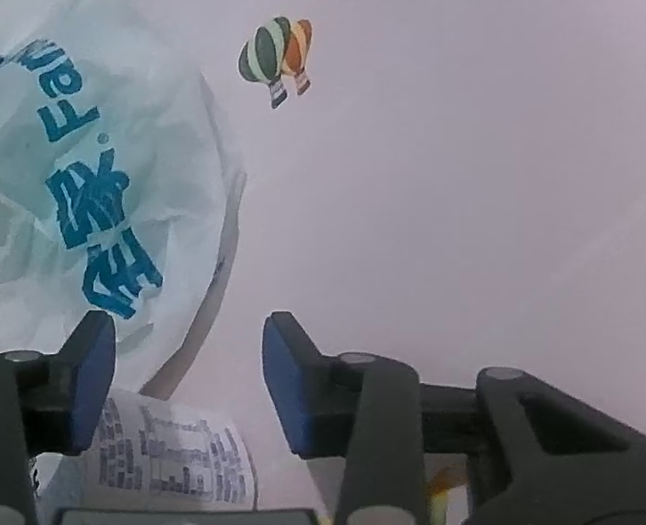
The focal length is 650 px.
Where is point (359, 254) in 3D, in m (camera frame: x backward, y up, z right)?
(-0.191, 0.002, 0.011)

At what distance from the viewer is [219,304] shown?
22.8cm

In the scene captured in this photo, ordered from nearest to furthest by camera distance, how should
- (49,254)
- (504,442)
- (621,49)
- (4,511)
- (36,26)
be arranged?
(4,511) → (504,442) → (621,49) → (49,254) → (36,26)

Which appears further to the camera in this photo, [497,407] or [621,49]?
[621,49]

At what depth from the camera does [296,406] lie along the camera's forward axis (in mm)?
101

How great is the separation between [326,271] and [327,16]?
0.103 meters

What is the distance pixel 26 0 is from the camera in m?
0.261

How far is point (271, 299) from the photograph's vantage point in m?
0.210

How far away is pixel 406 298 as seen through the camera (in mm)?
173

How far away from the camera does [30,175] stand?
0.207 meters

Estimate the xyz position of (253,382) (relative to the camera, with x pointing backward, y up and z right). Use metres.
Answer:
(-0.202, -0.037, -0.020)

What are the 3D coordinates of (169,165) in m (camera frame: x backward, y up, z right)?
(-0.224, 0.033, -0.053)

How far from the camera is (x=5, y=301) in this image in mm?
207

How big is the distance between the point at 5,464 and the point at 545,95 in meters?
0.144

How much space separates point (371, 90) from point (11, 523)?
0.179 metres

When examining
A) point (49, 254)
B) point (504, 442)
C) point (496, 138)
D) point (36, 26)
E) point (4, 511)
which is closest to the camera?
point (4, 511)

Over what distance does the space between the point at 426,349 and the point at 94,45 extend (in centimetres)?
15.7

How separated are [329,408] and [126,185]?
0.146m

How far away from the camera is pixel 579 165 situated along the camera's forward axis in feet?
0.478

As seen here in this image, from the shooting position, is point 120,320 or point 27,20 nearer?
point 120,320

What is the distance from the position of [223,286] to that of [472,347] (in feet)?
0.340

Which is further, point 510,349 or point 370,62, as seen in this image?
point 370,62

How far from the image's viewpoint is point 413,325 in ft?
0.553
